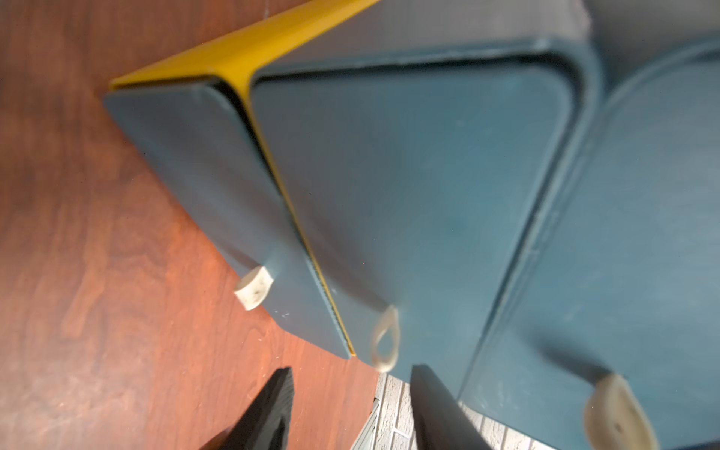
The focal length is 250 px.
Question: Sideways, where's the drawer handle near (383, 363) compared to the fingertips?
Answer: Right by 1.2 centimeters

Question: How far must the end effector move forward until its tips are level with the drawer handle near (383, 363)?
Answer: Approx. 1.0 centimeters

